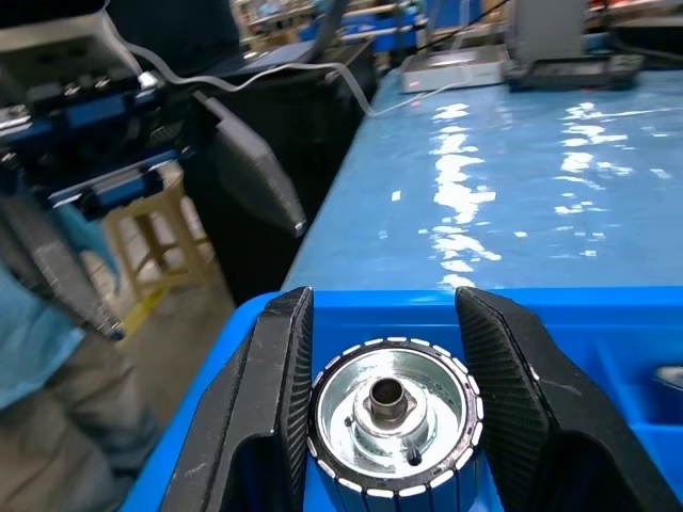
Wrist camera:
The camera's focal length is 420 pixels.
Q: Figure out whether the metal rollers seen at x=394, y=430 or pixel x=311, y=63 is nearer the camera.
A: metal rollers seen at x=394, y=430
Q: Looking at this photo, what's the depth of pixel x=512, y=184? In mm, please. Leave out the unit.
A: 414
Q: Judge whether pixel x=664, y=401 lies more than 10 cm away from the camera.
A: Yes.
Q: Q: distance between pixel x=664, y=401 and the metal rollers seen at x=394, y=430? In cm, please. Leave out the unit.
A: 17.0
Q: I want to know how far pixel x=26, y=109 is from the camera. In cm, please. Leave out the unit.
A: 14.0
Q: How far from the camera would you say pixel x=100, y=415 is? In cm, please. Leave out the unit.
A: 81.4
